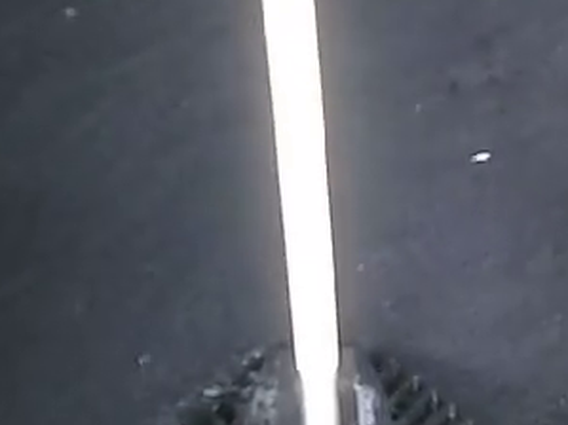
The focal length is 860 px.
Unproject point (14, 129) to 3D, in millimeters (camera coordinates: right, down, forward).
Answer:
(-35, -11, 117)

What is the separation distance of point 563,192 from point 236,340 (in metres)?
0.051

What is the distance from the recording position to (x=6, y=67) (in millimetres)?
114

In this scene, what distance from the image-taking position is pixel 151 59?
11.3 cm

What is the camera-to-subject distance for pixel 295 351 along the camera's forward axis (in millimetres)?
124

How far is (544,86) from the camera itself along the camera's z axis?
0.111 meters

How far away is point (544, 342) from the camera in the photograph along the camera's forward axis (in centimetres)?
12.3

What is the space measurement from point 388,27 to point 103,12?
36 mm

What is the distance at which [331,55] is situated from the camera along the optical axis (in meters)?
0.111

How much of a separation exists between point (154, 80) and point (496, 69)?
44 millimetres

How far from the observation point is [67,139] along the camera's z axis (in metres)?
0.117

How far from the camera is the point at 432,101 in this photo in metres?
0.112

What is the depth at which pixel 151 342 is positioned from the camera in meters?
0.126

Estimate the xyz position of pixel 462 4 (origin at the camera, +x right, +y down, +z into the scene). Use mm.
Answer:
(23, -26, 108)

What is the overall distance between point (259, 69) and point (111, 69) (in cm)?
1.9

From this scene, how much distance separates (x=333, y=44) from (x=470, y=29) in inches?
0.69

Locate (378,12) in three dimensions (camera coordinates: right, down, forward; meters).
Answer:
(0.012, -0.025, 0.109)
